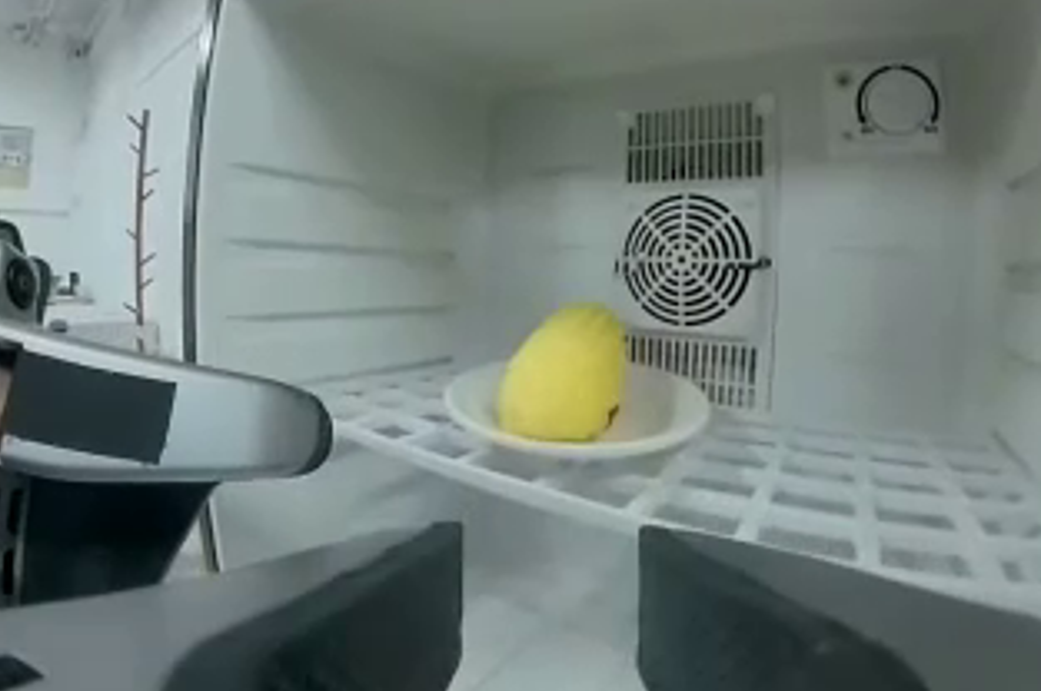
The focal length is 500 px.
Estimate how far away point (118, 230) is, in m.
2.206
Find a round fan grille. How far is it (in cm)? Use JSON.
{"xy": [686, 260], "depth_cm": 30.7}
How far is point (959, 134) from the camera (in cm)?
22.3
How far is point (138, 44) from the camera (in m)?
2.160
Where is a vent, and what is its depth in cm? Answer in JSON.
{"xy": [696, 144], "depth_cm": 30.6}
